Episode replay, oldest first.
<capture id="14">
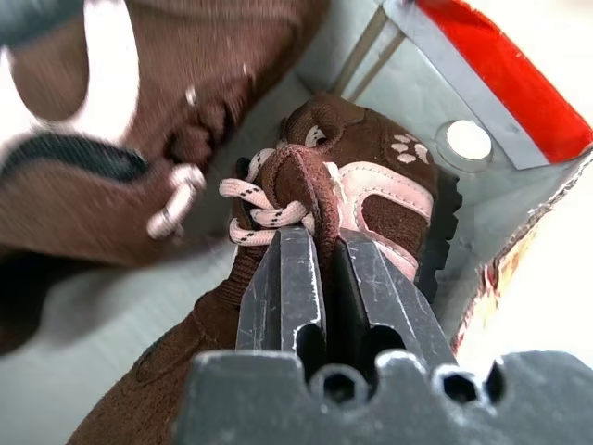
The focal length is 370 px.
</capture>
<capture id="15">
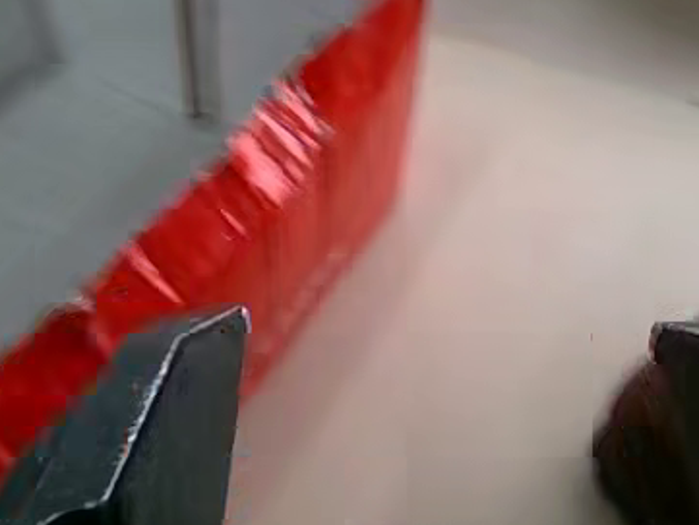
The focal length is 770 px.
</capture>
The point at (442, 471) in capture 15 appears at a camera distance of 18.4 cm.
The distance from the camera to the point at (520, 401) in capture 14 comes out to 4.7 cm.
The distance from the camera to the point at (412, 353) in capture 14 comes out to 5.8 cm.
